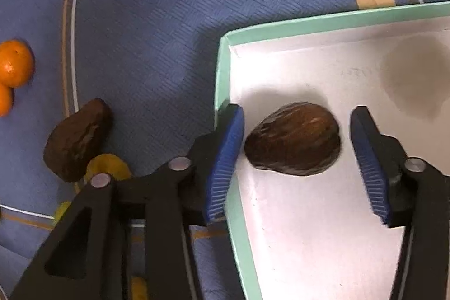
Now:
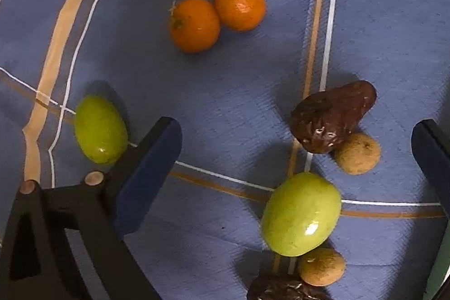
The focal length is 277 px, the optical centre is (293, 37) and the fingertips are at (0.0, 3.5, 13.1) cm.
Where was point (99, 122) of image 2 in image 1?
out of view
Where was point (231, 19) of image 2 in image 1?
[5, 81]
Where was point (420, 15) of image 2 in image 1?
[153, 3]
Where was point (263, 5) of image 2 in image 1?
[27, 57]
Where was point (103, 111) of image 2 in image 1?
out of view
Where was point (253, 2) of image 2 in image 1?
[13, 60]
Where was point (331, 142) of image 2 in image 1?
[64, 170]
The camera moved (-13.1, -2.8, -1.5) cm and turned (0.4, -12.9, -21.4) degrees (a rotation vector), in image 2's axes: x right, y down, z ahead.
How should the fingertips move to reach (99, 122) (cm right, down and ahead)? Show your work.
Same point in image 1: out of view, so can't triangulate
Depth by eye: about 13.7 cm
Right of the camera: about -12.2 cm
Down from the camera: about 5.3 cm
Offset = (right, down, depth) - fingertips = (-12.2, 5.3, 13.7) - (0.0, 3.5, 13.1) = (-12.2, 1.8, 0.6) cm
Would the fingertips close on that exact spot? no
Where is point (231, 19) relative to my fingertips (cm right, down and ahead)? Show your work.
Same point in image 1: (5, 81)
Lens distortion: too large to triangulate
Depth by eye: about 17.0 cm
Right of the camera = (x - centre x) * depth / focal length = (231 - 293) * 17.0 / 277 = -3.8 cm
Down from the camera = (y - centre y) * depth / focal length = (19 - 37) * 17.0 / 277 = -1.1 cm
Offset = (right, down, depth) - fingertips = (-3.8, -1.1, 17.0) - (0.0, 3.5, 13.1) = (-3.8, -4.6, 3.9) cm
Would the fingertips close on that exact spot? no
